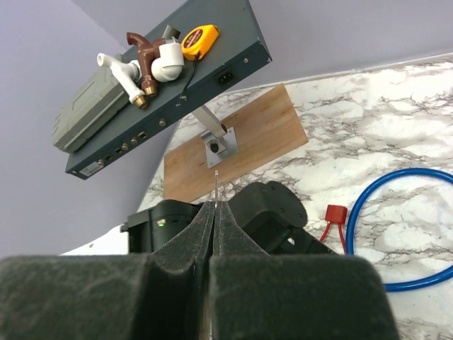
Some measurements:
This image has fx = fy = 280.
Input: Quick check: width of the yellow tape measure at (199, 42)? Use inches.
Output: 2.5 in
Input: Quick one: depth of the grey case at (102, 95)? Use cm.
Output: 48.7 cm
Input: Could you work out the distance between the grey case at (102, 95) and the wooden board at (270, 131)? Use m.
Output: 0.392 m
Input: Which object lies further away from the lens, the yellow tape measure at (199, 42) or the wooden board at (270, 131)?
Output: the wooden board
